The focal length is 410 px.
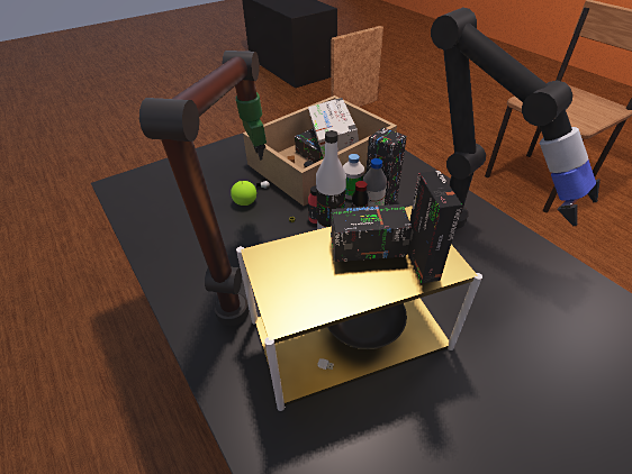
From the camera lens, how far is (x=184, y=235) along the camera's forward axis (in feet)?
3.821

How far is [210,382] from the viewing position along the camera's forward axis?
0.843 meters

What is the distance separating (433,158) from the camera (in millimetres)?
2535

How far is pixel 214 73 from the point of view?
0.734m

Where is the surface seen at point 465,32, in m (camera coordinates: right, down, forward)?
(0.315, -0.433, 0.878)

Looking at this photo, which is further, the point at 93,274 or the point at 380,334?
the point at 93,274

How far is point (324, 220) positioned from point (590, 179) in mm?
609

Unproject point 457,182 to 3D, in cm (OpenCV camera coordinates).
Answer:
(36.8, -14.2, 107.7)

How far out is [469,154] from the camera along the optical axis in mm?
1019

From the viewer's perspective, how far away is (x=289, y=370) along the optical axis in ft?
2.776

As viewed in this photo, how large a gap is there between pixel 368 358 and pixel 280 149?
0.856 metres

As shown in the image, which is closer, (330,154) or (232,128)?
(330,154)

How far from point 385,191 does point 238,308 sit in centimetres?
50.4

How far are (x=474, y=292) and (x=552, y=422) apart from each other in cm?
29.6

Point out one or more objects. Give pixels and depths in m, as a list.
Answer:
- box (390, 158): 1.098 m
- bottle (352, 174): 1.204 m

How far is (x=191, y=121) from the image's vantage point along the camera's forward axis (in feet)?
1.949

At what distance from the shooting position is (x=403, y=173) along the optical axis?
4.471ft

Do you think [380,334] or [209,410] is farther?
[380,334]
